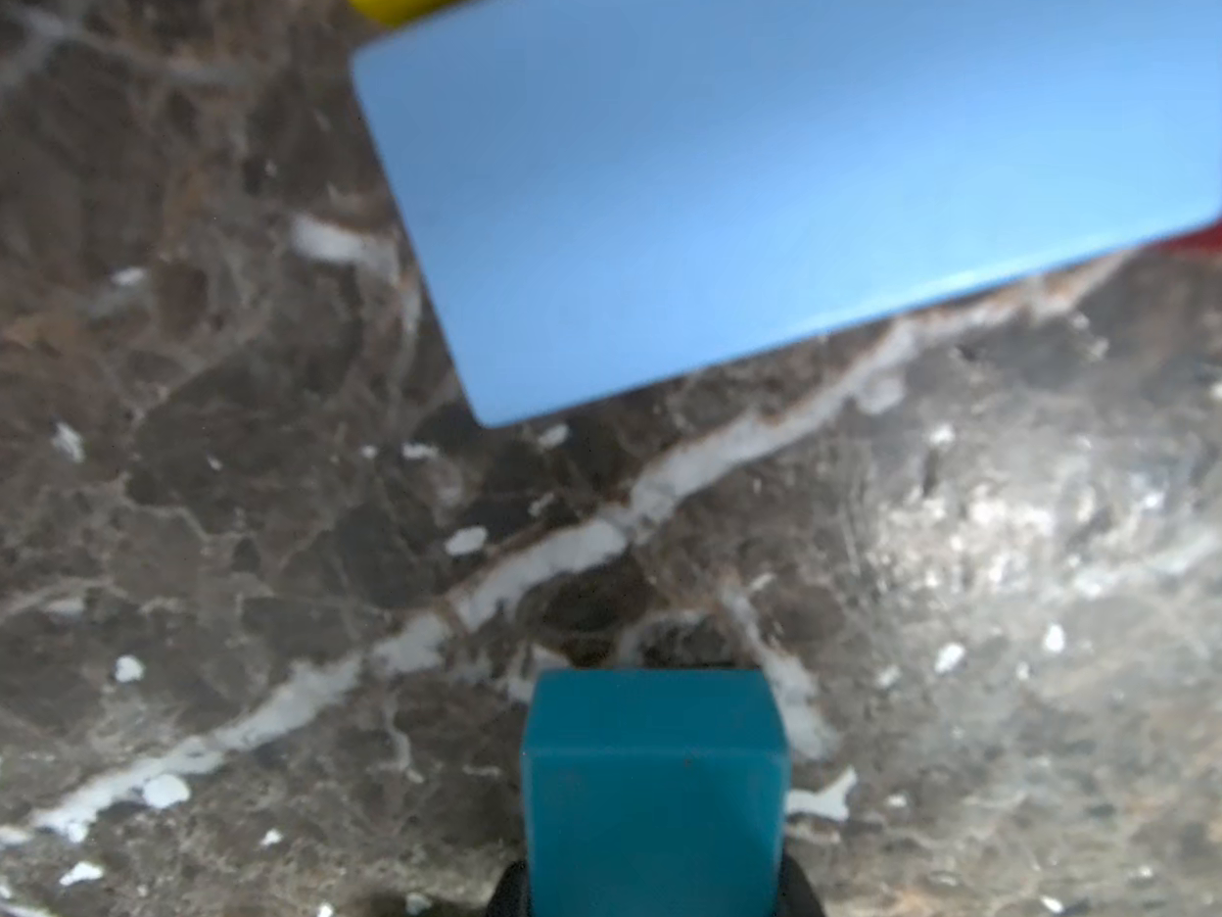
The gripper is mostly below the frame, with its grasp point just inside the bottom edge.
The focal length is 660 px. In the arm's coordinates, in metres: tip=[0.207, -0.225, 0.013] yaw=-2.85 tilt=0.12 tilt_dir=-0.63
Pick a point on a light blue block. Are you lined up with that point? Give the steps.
Light blue block: at (779, 199)
Where the gripper would land: (636, 887)
Gap right in the image ≈ 0.012 m
Gap up in the image ≈ 0.084 m
Image right, in the arm's axes = (cos(yaw), sin(yaw)) = (cos(-2.85), sin(-2.85)) = (-0.958, -0.287)
Image up, in the arm's axes = (-sin(yaw), cos(yaw)) = (0.287, -0.958)
Move = gap right × image right + gap up × image up = 0.012 × (-0.958, -0.287) + 0.084 × (0.287, -0.958) = (0.013, -0.084) m
New position = tip + move = (0.207, -0.225) + (0.013, -0.084) = (0.220, -0.309) m
Length of the move = √(0.013² + (-0.084)²) = 0.085 m
Lined up (within 0.02 m)? 0.085 ≥ 0.02, so no
